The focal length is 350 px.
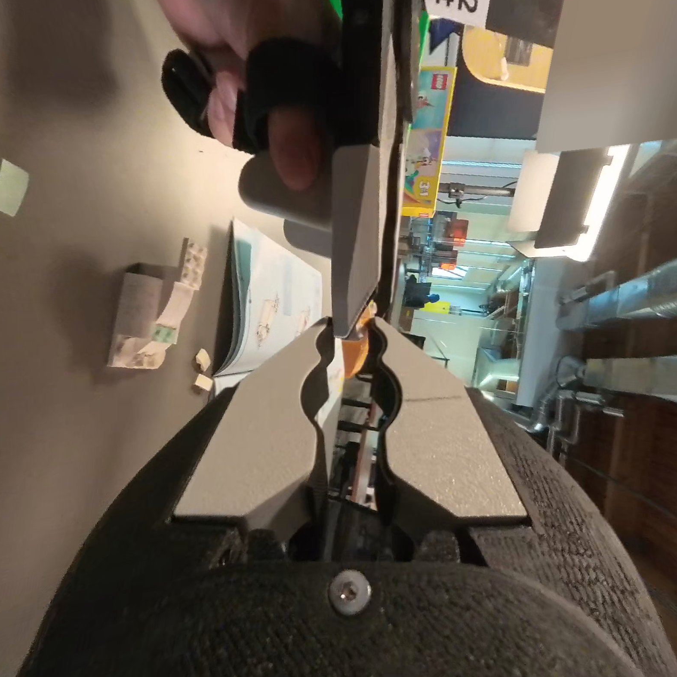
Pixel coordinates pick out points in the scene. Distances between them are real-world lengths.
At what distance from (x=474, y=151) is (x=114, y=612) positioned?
564.0 centimetres

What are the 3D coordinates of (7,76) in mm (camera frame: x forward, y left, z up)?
(128, 113, 89)

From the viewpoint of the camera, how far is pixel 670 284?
2587 mm

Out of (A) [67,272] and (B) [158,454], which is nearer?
(B) [158,454]

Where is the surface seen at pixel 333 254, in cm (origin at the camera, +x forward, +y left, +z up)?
(12.3, 0.2, 2.9)

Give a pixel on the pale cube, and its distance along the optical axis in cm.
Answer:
(5,187), 12.6 cm

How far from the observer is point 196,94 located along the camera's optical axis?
0.537ft

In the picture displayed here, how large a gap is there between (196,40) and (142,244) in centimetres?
9.6

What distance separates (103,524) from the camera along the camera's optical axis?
0.063 metres

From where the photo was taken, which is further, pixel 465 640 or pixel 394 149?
pixel 394 149

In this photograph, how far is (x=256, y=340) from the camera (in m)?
0.285

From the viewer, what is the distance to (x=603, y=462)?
3870 millimetres

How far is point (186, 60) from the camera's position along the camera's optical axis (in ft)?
0.529

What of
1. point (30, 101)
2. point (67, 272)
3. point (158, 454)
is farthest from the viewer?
point (67, 272)

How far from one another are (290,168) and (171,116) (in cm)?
11.9

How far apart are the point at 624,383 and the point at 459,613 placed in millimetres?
4094

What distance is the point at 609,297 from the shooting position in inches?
137.63

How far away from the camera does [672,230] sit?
3234 mm
